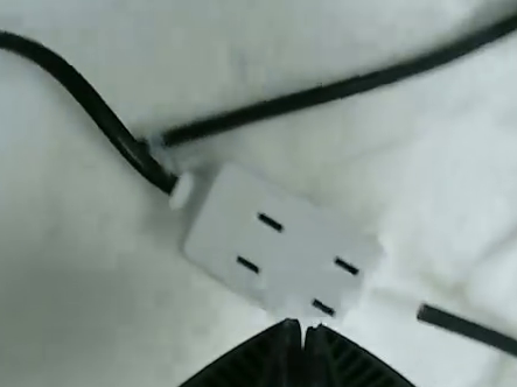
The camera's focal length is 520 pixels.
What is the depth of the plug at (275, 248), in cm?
14.9
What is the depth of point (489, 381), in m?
0.163
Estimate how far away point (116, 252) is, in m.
0.149
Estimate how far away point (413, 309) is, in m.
0.157
